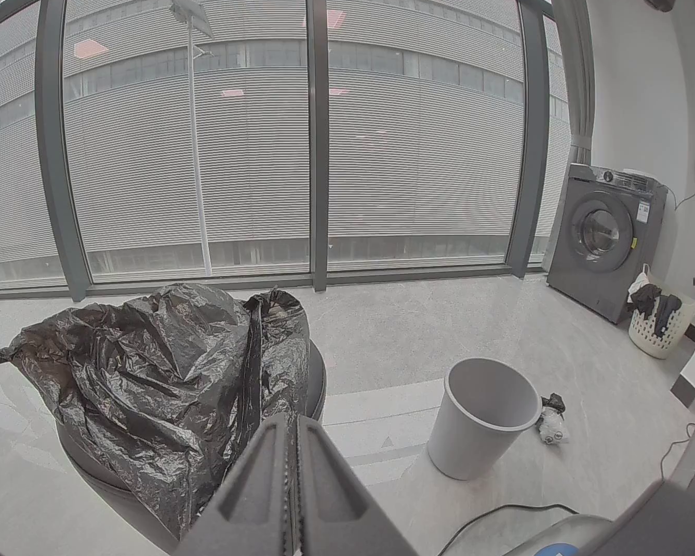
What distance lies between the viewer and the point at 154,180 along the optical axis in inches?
44.12

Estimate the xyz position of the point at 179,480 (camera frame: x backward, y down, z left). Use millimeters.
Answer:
(-124, 133, 101)

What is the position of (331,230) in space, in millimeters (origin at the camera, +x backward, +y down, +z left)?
(-1499, -263, 85)

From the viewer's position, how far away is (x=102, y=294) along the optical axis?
1.182 m

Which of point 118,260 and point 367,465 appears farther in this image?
point 118,260

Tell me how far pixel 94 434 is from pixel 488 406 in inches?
32.15

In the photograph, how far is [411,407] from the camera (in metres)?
0.793

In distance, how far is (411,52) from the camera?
3.996 ft

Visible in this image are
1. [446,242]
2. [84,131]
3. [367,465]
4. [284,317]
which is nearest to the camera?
[284,317]

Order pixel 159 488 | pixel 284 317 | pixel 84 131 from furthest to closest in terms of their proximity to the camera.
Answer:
pixel 84 131 → pixel 284 317 → pixel 159 488

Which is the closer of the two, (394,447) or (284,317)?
(284,317)

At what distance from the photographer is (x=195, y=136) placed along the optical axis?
110.6cm

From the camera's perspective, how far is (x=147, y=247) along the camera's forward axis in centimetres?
124.4

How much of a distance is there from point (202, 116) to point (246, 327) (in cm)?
131.4

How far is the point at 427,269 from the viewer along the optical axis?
68.39 inches

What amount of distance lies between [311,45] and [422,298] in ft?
4.595

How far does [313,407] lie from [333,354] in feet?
2.520

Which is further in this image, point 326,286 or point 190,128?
point 326,286

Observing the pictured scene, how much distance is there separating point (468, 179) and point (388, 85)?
750mm

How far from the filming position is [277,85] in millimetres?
1127

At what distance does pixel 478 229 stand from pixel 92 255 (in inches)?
98.42

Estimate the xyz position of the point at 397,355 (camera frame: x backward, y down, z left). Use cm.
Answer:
(-102.8, 29.6, -19.8)

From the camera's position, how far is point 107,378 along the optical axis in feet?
0.539
